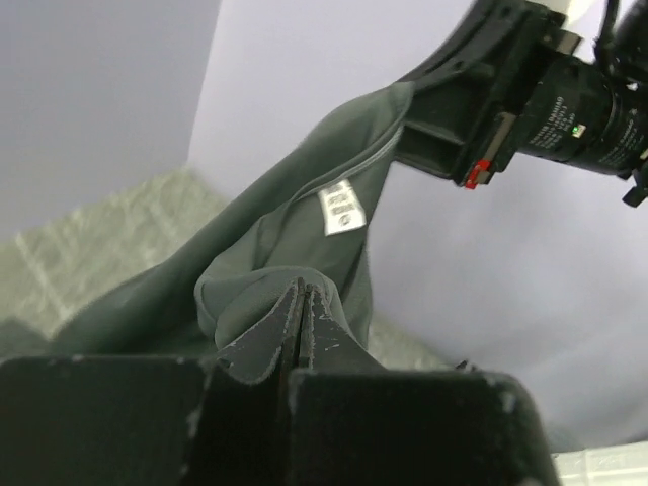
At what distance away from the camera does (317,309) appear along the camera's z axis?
0.115 m

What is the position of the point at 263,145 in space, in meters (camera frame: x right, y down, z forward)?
(-0.111, -0.189, 0.745)

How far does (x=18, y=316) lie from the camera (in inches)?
19.79

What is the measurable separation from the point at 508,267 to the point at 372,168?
0.496 meters

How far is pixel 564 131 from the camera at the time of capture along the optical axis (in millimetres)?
233

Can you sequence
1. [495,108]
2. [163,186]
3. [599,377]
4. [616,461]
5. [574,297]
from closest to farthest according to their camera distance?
[495,108] → [616,461] → [574,297] → [599,377] → [163,186]

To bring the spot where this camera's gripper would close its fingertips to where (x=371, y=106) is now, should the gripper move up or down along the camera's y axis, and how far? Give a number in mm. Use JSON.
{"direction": "up", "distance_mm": 100}

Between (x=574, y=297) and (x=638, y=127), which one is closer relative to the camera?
(x=638, y=127)

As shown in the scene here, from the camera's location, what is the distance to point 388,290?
30.29 inches

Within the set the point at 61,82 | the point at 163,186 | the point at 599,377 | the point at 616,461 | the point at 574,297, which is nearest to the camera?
the point at 616,461

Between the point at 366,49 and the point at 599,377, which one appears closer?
the point at 366,49

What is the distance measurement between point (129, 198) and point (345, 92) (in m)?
0.428

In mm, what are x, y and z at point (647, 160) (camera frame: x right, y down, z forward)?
(212, -56, 256)

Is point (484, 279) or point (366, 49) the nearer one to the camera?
point (366, 49)

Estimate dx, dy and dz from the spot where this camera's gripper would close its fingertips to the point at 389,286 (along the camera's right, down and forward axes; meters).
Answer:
(0.134, 0.060, 0.615)

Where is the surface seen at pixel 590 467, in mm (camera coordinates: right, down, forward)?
(269, 222, 393)

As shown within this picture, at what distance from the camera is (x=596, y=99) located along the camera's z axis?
0.229 m

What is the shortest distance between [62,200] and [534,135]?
2.172 ft

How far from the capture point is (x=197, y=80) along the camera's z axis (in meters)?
0.721

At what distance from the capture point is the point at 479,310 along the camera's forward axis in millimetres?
701

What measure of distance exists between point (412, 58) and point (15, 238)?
63.3 cm

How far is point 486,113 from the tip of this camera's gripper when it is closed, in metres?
0.159

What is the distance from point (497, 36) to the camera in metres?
0.211

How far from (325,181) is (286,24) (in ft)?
1.645

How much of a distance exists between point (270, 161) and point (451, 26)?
37.9cm

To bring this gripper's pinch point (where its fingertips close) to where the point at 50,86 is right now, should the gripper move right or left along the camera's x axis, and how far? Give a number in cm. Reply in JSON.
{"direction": "left", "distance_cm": 33.6}

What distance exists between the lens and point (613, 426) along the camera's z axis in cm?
69.1
